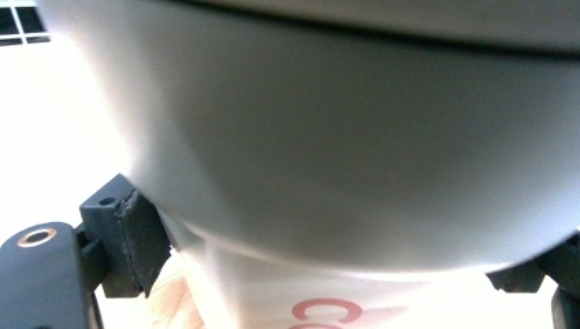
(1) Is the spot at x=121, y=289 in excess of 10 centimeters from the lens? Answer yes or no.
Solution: No
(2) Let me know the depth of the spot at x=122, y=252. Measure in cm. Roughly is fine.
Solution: 7
